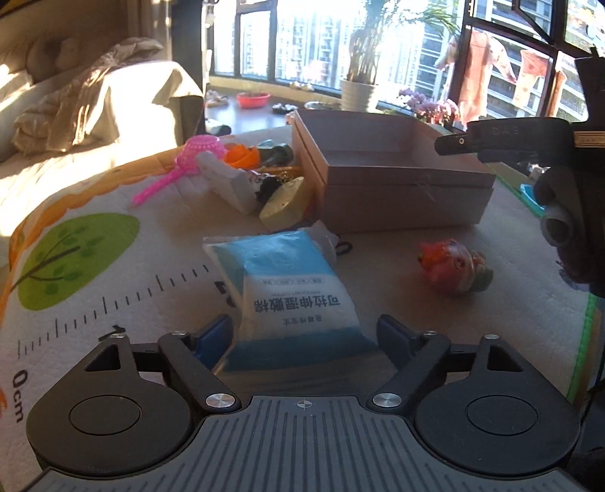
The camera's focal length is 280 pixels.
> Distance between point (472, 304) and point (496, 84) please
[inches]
They're about 85.2 in apart.
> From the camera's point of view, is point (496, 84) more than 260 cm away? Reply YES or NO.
NO
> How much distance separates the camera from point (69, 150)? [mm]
The camera is 605 mm from point (69, 150).
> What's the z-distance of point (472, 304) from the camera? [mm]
207 mm or so.
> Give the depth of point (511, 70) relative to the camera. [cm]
It's 127.5 cm away.
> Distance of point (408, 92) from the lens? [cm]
Approximately 155.2 cm.
